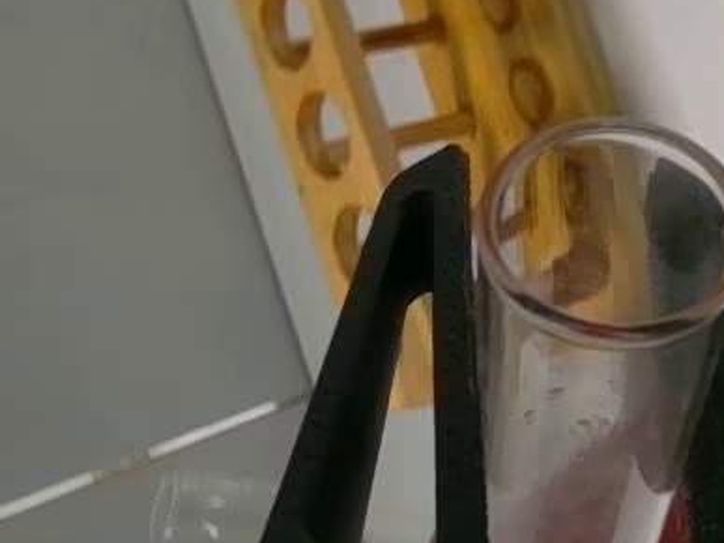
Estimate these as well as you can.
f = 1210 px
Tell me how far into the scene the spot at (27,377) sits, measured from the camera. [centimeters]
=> Approximately 45.1 centimetres.
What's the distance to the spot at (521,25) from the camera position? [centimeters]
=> Somewhere near 33.3 centimetres.
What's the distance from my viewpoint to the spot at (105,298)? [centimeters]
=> It's 47.1 centimetres away.
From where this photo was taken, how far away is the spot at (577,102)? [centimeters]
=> It's 32.4 centimetres away.
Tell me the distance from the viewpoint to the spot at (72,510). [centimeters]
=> Around 45.3 centimetres.
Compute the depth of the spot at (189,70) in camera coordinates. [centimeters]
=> Looks like 50.3 centimetres.
